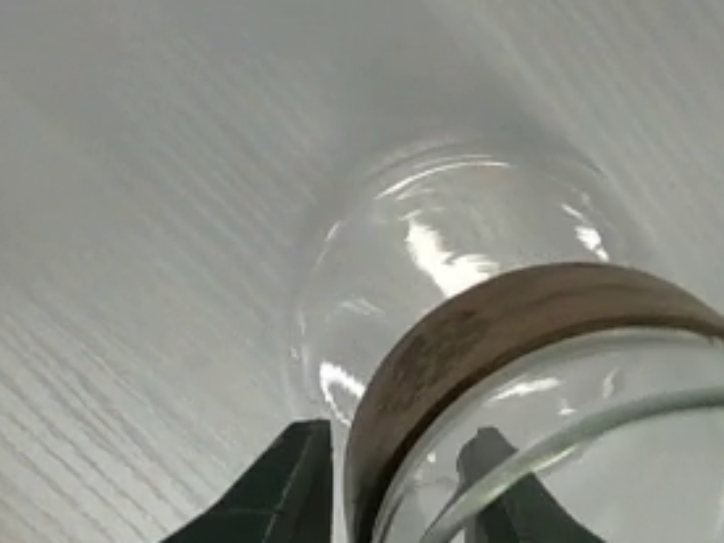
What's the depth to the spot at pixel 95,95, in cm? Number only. 21.5
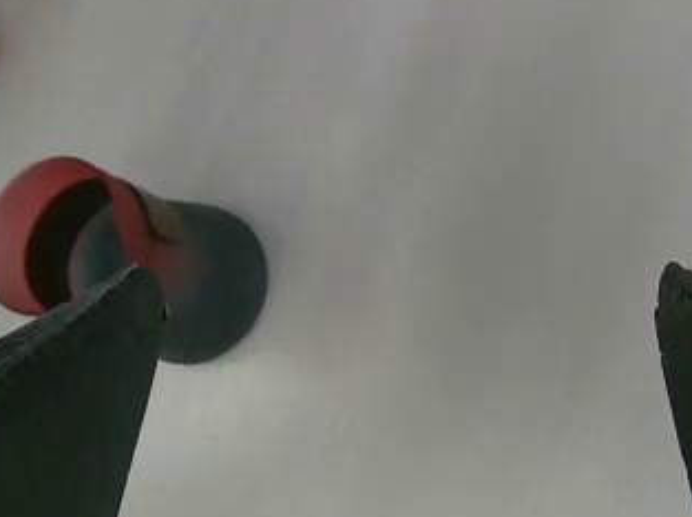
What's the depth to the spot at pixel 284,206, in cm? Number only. 50.1
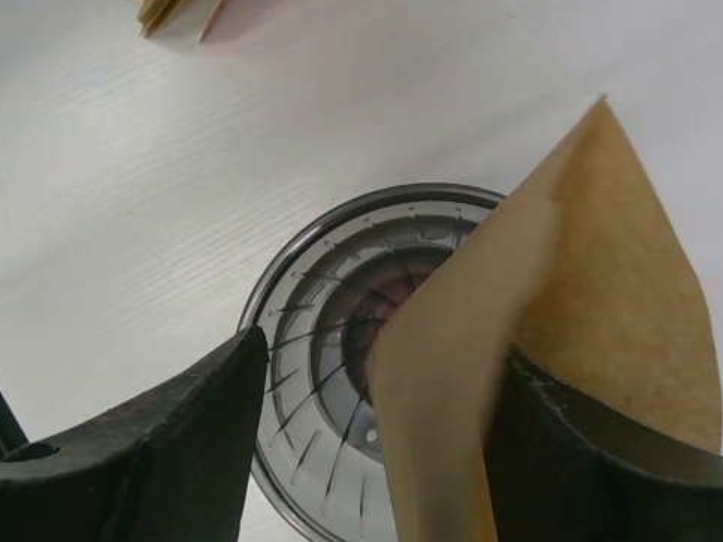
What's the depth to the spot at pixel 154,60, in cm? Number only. 34.6
